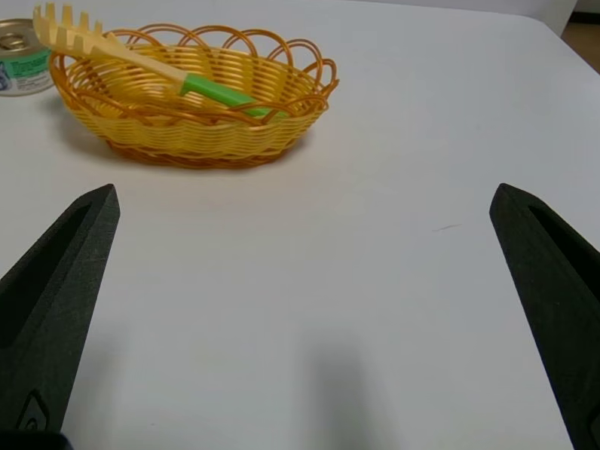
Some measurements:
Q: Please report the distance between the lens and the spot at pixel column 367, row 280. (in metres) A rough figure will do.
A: Depth: 0.26 metres.
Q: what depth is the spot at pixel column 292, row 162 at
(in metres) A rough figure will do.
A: It's 0.33 metres away.
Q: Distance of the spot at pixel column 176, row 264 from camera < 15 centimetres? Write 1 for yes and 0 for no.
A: 0
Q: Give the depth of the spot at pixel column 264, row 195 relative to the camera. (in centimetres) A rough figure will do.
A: 30 centimetres or so.
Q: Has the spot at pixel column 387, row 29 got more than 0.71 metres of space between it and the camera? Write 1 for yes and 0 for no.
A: 0
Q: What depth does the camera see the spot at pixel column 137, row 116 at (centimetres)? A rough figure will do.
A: Roughly 27 centimetres.
